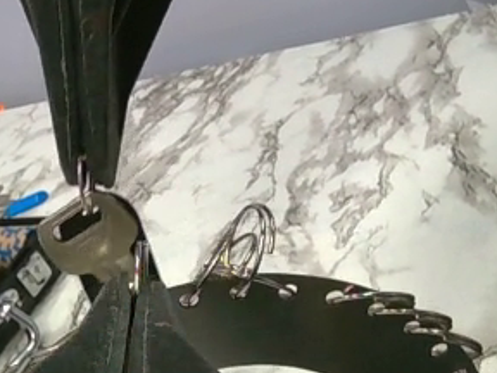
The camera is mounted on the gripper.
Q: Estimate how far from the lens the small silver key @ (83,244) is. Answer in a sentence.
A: The small silver key @ (83,244) lies at roughly 7.2 in from the camera.
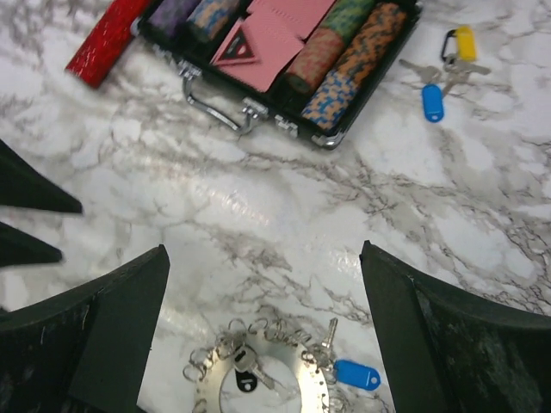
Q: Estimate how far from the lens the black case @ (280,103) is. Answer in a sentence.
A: The black case @ (280,103) lies at roughly 15.5 in from the camera.
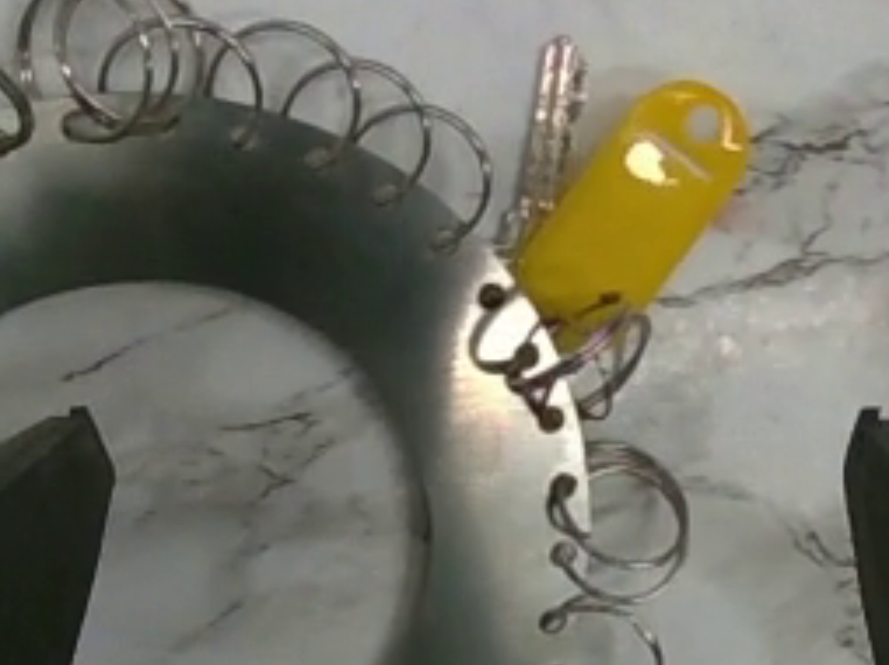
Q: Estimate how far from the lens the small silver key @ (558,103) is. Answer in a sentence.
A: The small silver key @ (558,103) lies at roughly 8.6 in from the camera.
